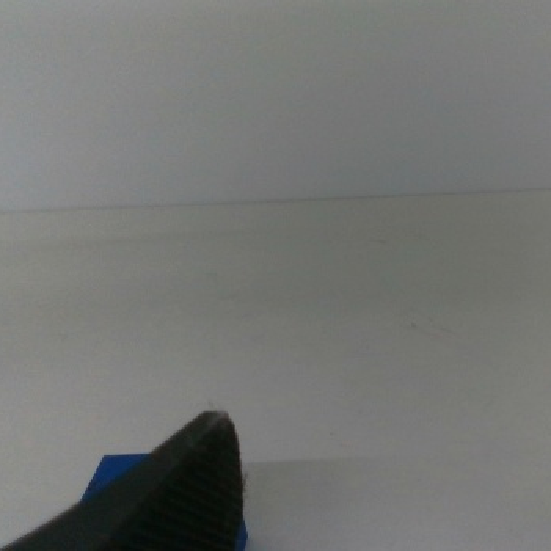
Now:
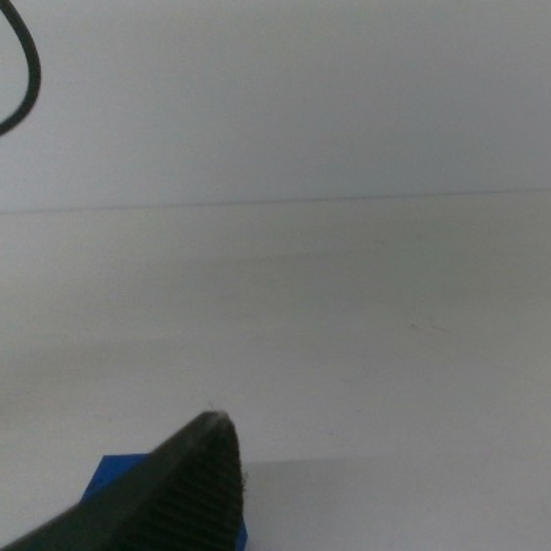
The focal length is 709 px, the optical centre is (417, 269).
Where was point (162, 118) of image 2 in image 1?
[161, 117]
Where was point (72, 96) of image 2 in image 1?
[72, 95]
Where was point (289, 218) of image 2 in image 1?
[289, 218]
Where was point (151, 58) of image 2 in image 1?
[150, 58]
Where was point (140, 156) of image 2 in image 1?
[139, 155]
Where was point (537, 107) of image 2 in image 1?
[537, 106]
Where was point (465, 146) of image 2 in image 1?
[465, 146]
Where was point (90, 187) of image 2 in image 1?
[89, 187]
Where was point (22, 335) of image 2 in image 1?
[21, 334]
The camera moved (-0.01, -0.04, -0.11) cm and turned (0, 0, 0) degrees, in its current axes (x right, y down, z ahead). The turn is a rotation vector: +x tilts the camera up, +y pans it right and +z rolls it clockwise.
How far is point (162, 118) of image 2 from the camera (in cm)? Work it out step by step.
Same point in image 1: (161, 117)
Lens distortion: small
Corrected for the turn = (161, 117) rotated by (0, 0, 0) degrees = (161, 117)
Parallax in x = 161 - 162 = -1 px, too small to triangulate
Depth ~ 63.1 cm
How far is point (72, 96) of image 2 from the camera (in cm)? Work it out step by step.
Same point in image 1: (72, 95)
Lens distortion: small
Corrected for the turn = (72, 95) rotated by (0, 0, 0) degrees = (72, 95)
Parallax in y = 95 - 96 = -1 px, too small to triangulate
Depth ~ 62.1 cm
